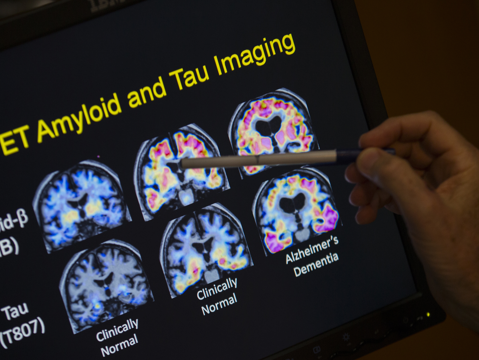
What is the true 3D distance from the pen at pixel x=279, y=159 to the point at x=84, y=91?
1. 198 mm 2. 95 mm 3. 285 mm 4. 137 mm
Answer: 4
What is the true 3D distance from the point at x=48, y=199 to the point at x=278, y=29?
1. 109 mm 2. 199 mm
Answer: 2
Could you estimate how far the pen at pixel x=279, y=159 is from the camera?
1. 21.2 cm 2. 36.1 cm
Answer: 2
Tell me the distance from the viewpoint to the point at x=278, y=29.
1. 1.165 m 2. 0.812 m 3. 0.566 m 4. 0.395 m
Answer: 4
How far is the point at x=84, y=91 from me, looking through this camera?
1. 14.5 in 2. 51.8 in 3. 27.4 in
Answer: 1
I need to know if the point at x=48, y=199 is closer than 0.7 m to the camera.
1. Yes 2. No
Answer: 1
